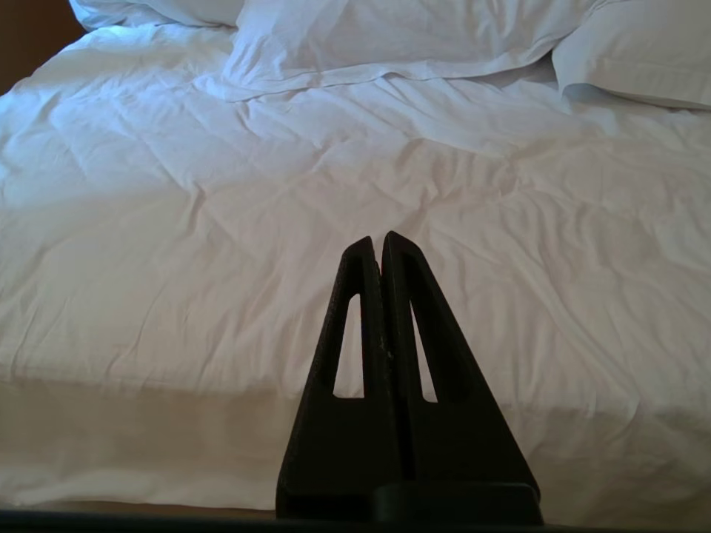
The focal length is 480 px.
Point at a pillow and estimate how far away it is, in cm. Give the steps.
Location: (337, 41)
Edge pixels: (233, 49), (549, 49)
Apparent size = 549 − 233 = 316 px
Real size ≈ 62.2 cm
Depth = focal length × real size ÷ apparent size = 480 × 62.2 ÷ 316 = 94.5 cm
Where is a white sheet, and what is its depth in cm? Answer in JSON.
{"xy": [107, 239], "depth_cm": 62.1}
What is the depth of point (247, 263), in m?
0.58
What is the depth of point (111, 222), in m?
0.65
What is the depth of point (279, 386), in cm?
49.4
